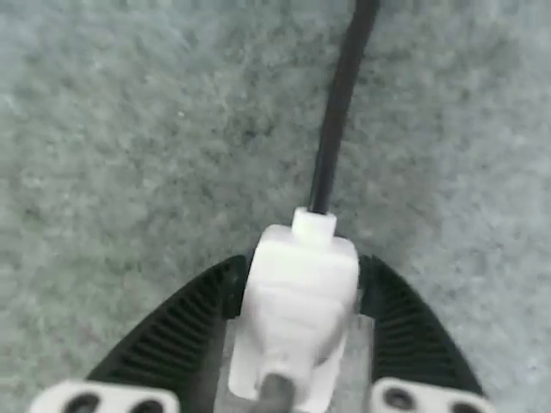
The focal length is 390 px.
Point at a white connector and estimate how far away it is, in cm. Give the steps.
Location: (301, 290)
Edges: (244, 296), (348, 319)
Size in pixels = sqrt((348 - 244)^2 + (319 - 296)^2) = 107 px
Physical size ≈ 3.0 cm
Depth = focal length * physical size / size in pixels = 390 * 3.0 / 107 = 10.9 cm
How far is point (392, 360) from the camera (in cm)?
8.7
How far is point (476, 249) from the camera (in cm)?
14.3
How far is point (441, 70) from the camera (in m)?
0.13
